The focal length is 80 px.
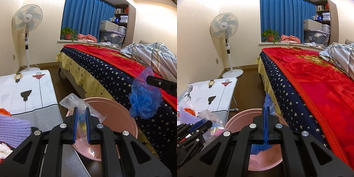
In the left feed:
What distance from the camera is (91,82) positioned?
457mm

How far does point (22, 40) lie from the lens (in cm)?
88.1

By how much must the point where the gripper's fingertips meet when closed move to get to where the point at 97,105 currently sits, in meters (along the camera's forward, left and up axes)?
(0.220, -0.049, -0.036)

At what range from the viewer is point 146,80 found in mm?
147

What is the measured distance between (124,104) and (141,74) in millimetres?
180

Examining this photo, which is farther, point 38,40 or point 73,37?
point 73,37

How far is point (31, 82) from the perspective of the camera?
1.135ft

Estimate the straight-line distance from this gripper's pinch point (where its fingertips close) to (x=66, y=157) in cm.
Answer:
12.4

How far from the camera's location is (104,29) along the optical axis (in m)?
1.895

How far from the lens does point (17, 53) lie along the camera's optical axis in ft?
2.930

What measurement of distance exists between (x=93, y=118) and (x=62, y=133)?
0.040 metres

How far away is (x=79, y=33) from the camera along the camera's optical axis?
6.094ft

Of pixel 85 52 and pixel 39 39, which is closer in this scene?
pixel 85 52

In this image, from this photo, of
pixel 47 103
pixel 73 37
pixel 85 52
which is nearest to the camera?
pixel 47 103

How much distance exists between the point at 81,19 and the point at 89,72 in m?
2.144

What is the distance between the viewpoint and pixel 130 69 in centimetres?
33.8

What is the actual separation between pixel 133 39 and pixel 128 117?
2846 mm

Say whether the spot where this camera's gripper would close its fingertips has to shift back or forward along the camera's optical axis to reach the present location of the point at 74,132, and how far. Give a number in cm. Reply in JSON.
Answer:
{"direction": "back", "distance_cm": 6.1}

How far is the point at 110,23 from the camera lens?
1.802 meters

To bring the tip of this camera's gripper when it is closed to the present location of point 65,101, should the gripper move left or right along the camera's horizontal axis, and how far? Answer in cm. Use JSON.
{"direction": "left", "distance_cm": 2.8}

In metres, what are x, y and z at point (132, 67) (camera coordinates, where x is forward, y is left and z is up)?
(0.357, -0.214, 0.099)

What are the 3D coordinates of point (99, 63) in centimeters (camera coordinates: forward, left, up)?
(41.5, -5.7, 12.8)

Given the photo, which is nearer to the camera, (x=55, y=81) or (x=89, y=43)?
(x=55, y=81)

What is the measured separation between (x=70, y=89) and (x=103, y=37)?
2.003 meters

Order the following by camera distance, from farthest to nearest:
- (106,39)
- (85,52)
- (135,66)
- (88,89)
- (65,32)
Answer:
(106,39) > (65,32) > (85,52) > (88,89) > (135,66)

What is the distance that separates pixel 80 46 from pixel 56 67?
33.62 inches

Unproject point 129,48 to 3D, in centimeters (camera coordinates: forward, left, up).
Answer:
(86.3, -51.9, 49.5)
